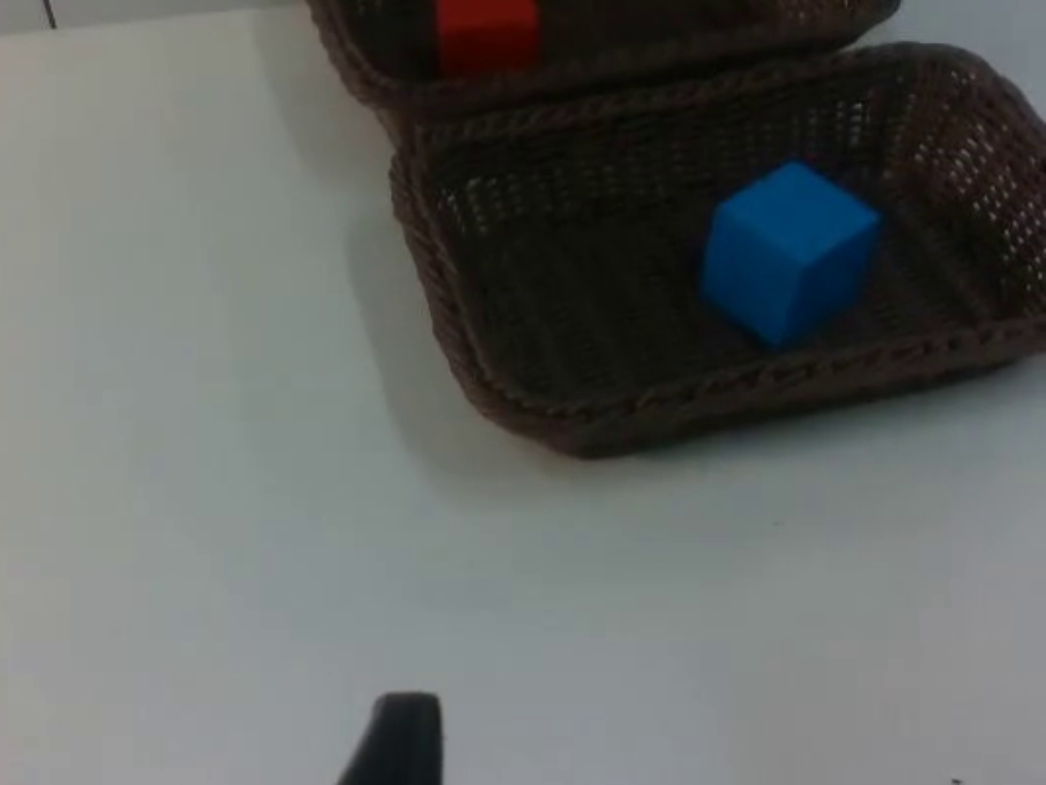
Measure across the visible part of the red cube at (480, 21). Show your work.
Actual size: about 5.0 cm
Edge pixels: (437, 25), (537, 18)
Size in the image = sqrt((537 - 437)^2 + (25 - 18)^2) = 100 px
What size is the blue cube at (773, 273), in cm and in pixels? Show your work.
Actual size: about 6.9 cm
Edge pixels: (739, 322), (834, 187)
Size in the image = sqrt((834 - 739)^2 + (322 - 187)^2) = 165 px
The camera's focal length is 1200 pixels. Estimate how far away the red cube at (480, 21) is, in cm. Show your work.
Distance = focal length * actual size / size in the image = 1200 * 5.0 / 100 = 60.0 cm
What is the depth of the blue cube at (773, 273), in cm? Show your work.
Distance = focal length * actual size / size in the image = 1200 * 6.9 / 165 = 50.2 cm
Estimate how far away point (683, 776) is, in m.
0.422
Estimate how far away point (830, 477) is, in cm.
50.5
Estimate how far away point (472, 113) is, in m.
0.574
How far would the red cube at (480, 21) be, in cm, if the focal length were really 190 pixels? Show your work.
Distance = focal length * actual size / size in the image = 190 * 5.0 / 100 = 9.5 cm
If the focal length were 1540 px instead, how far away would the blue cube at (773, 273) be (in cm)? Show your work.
Distance = focal length * actual size / size in the image = 1540 * 6.9 / 165 = 64.4 cm
